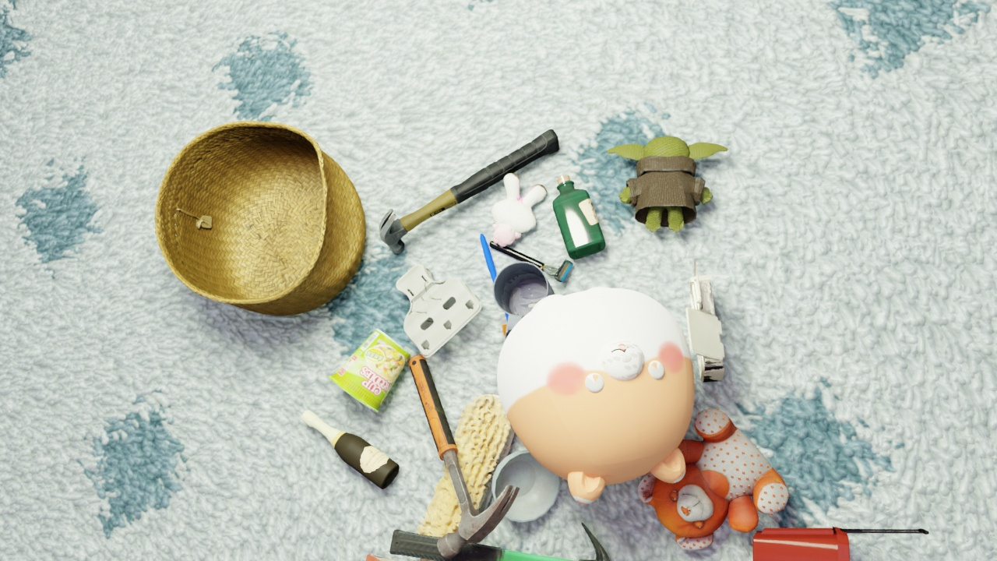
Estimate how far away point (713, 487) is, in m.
0.946
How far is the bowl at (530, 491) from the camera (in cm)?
106.1
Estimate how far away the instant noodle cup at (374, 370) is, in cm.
114.6
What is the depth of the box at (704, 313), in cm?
99.4
